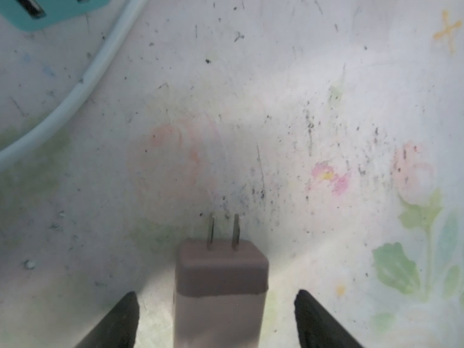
To get the tool pointing straight at the plug seen at (34, 5), which way do I go and by how much? 61 millimetres to the left, 106 millimetres up.
What is the depth gap between the gripper fingertips and the plug seen at (34, 5), along the approach direction only? Around 25 millimetres.
